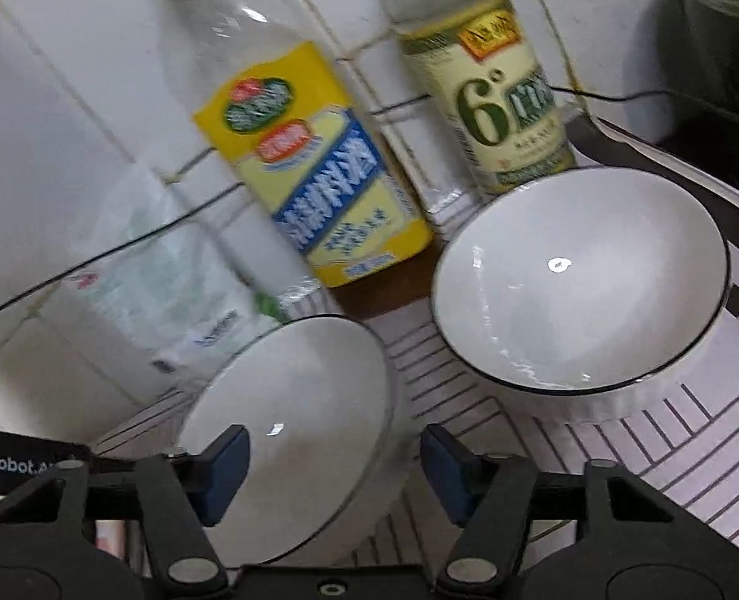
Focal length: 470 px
The range from the camera to the point at (74, 402) is 0.35 metres.
For the point at (713, 307) versus the point at (583, 267), closer to the camera is the point at (713, 307).
The depth of the point at (382, 360) is 0.17 metres.
